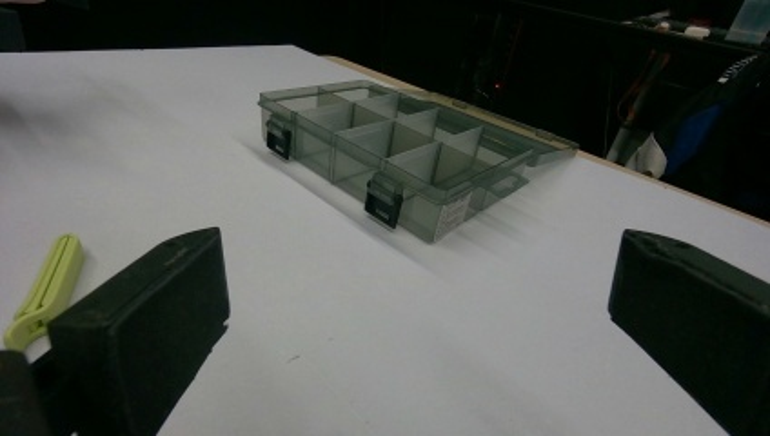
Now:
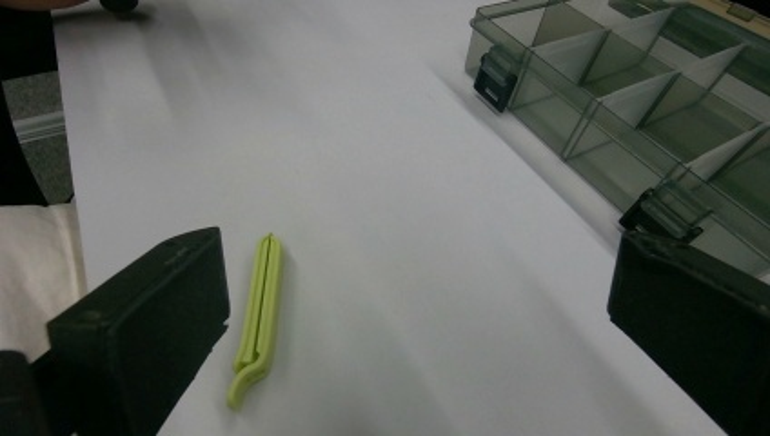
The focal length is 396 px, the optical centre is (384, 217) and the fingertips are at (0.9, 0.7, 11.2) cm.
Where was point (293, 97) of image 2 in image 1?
[110, 158]
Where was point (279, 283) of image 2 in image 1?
[73, 267]
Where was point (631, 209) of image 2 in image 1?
[367, 198]
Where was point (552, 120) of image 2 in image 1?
[324, 160]
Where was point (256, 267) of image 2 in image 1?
[52, 255]
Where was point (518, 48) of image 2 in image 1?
[287, 112]
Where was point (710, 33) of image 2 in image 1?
[421, 105]
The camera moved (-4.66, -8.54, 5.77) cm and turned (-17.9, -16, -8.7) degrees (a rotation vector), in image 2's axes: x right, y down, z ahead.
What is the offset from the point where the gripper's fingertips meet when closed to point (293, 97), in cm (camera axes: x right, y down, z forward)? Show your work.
In image 1: (110, 158)
Lens distortion: small
Without the rotation = (110, 158) rotated by (17.9, 16, 8.7) degrees = (251, 6)
Parallax in y = 6 - 97 = -91 px
Pixels from centre = 6 - 217 = -211 px
Depth = (focal length * move down - pixels from centre * move ahead) / parallax = (396 * (-8.54) - (-211) * 5.77) / (-91) = (-3381.84 - (-1217.47)) / (-91) = -2164.37 / (-91) = 23.8 cm
Right of the camera = (x - centre x) * depth / focal length = (293 - 384) * 23.8 / 396 = -5.5 cm
Down from the camera = (y - centre y) * depth / focal length = (97 - 217) * 23.8 / 396 = -7.2 cm
Offset = (right, down, depth) - fingertips = (-5.5, -7.2, 23.8) - (0.9, 0.7, 11.2) = (-6.4, -7.9, 12.6) cm
Would closing now pinch that exact spot? no
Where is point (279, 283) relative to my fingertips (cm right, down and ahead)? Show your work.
In image 1: (73, 267)
Lens distortion: small
Without the rotation = (73, 267) rotated by (17.9, 16, 8.7) degrees = (223, 110)
Parallax in y = 110 - 283 = -173 px
Pixels from centre = 110 - 217 = -107 px
Depth = (focal length * move down - pixels from centre * move ahead) / parallax = (396 * (-8.54) - (-107) * 5.77) / (-173) = (-3381.84 - (-617.39)) / (-173) = -2764.45 / (-173) = 16.0 cm
Right of the camera = (x - centre x) * depth / focal length = (279 - 384) * 16.0 / 396 = -4.2 cm
Down from the camera = (y - centre y) * depth / focal length = (283 - 217) * 16.0 / 396 = 2.7 cm
Offset = (right, down, depth) - fingertips = (-4.2, 2.7, 16.0) - (0.9, 0.7, 11.2) = (-5.1, 2.0, 4.8) cm
Would closing now pinch that exact spot? no
